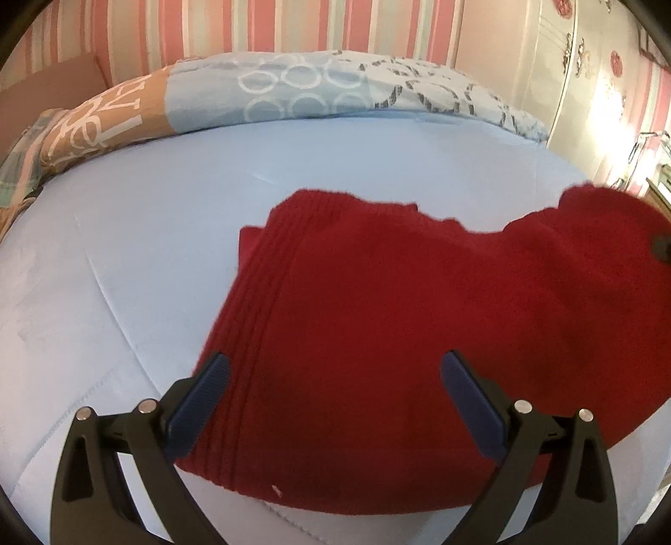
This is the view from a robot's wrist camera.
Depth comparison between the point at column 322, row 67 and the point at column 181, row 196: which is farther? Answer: The point at column 322, row 67.
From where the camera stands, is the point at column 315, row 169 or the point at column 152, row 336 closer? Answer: The point at column 152, row 336.
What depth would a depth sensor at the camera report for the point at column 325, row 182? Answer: 33.2 centimeters.
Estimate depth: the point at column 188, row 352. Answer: 16.7 centimeters.
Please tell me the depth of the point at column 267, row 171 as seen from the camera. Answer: 34.8 centimeters.
